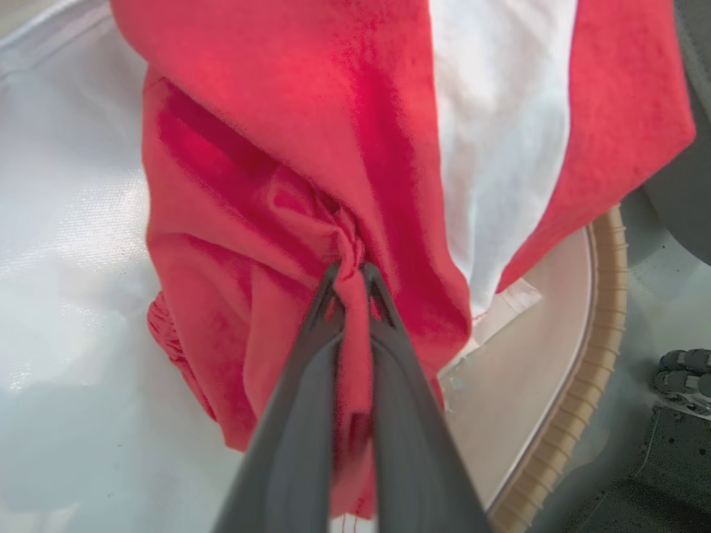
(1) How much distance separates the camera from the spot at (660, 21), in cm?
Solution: The depth is 9.5 cm.
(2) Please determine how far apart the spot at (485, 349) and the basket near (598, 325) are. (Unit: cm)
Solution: They're about 4.8 cm apart.
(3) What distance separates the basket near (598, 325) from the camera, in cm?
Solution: Estimated at 14.0 cm.
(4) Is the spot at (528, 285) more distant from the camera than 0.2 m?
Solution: Nope
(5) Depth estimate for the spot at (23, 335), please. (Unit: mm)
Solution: Estimated at 147 mm.
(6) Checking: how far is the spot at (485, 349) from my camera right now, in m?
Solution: 0.173 m from the camera.
